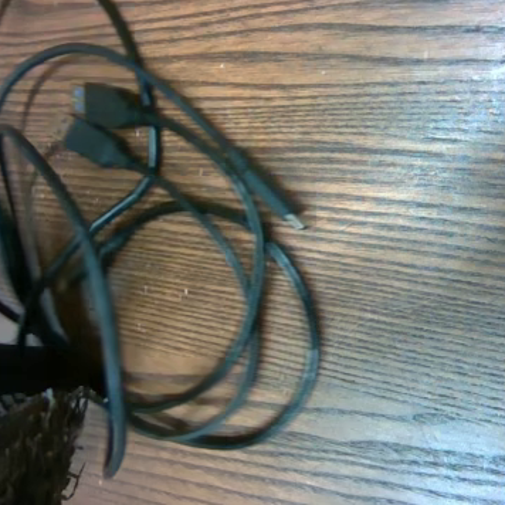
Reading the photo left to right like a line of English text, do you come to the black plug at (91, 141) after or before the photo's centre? before
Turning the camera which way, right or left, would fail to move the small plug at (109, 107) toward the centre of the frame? right
